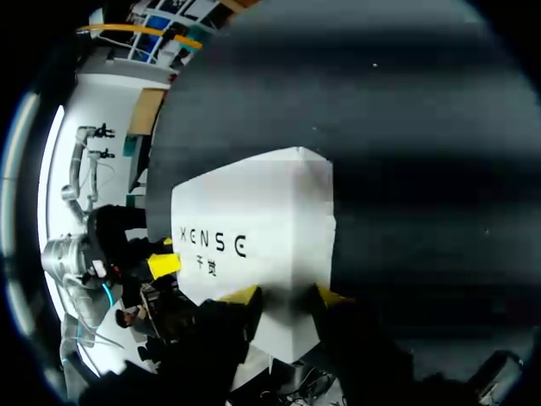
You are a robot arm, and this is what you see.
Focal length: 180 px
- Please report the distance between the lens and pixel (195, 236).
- roughly 0.176 m
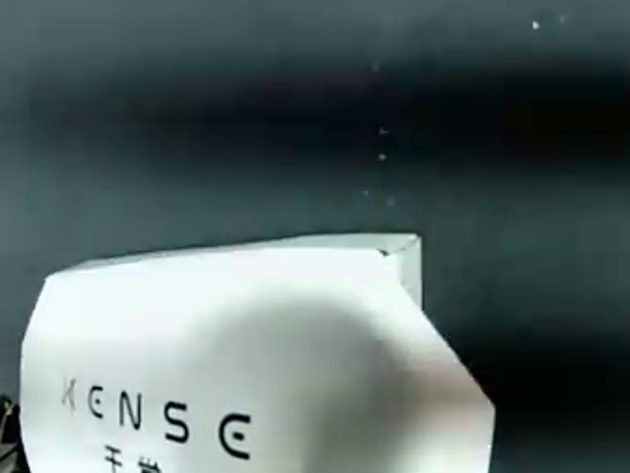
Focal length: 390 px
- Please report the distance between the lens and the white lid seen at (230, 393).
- roughly 0.125 m
